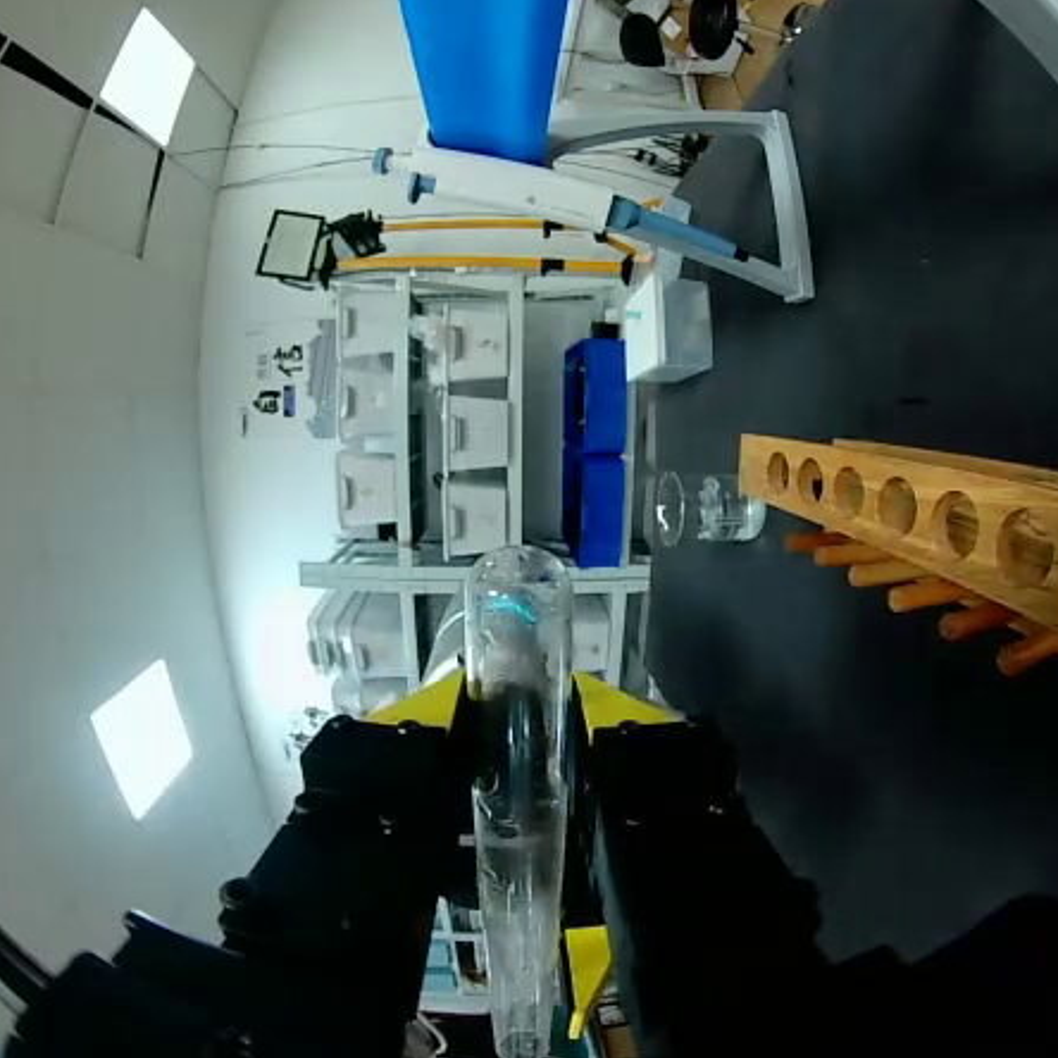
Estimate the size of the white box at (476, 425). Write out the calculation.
Real span ≈ 24.3 cm
Opposite edges: (476, 399), (476, 468)
Span in the image = 468 − 399 = 69 px
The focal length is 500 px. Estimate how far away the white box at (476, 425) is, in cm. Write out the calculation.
Depth = focal length × real span ÷ span in the image = 500 × 24.3 ÷ 69 = 176.1 cm
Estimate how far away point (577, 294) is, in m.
2.152
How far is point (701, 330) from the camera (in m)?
0.496
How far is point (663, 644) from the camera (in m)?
0.683
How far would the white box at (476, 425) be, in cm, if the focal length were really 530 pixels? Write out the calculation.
Depth = focal length × real span ÷ span in the image = 530 × 24.3 ÷ 69 = 186.7 cm
